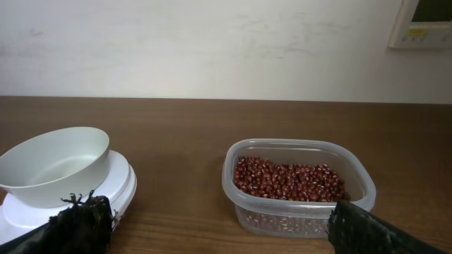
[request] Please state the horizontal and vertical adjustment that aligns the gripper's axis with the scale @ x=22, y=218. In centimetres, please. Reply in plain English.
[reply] 22.6 centimetres to the left and 12.8 centimetres down in the end effector's frame.
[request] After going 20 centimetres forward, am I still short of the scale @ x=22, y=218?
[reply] no
